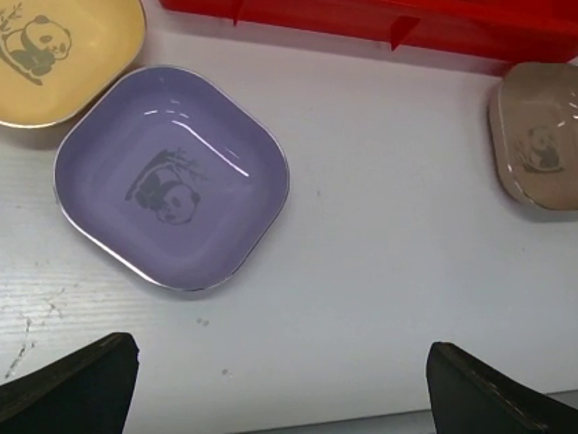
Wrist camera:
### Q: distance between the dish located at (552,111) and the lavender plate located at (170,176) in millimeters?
389 millimeters

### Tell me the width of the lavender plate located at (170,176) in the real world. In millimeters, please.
144 millimeters

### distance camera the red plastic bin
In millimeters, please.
402 millimeters

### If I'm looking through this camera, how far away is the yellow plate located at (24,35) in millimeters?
381 millimeters

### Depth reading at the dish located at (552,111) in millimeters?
540 millimeters

